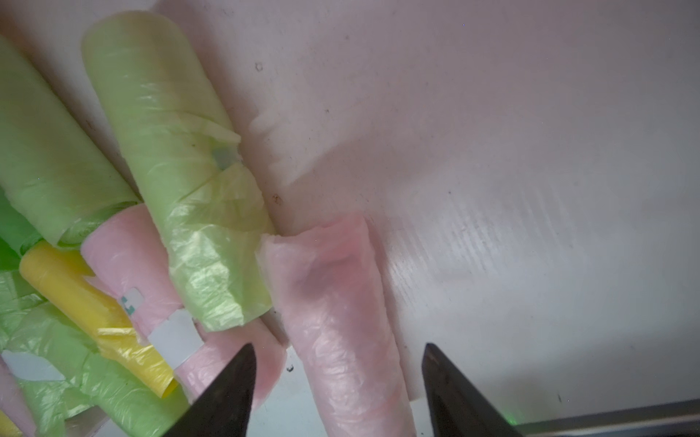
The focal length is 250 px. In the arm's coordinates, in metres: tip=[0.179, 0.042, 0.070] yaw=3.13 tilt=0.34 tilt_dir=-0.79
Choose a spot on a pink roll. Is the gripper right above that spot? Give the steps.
Pink roll: pixel (333, 295)
Going straight down, the gripper lands at: (351, 319)
Error right in the picture ≈ -0.009 m
Error up in the picture ≈ 0.010 m
Picture right, in the arm's axes = (cos(yaw), sin(yaw)) = (cos(3.13), sin(3.13)) = (-1.000, 0.012)
Picture up, in the arm's axes = (-sin(yaw), cos(yaw)) = (-0.012, -1.000)
Move = error right · picture right + error up · picture up = -0.009 · (-1.000, 0.012) + 0.010 · (-0.012, -1.000) = (0.009, -0.010) m
Target = tip + move = (0.179, 0.042) + (0.009, -0.010) = (0.188, 0.032) m
Distance to move = √(0.009² + (-0.010)²) = 0.013 m
Lined up (within 0.02 m)? 0.013 < 0.02, so yes
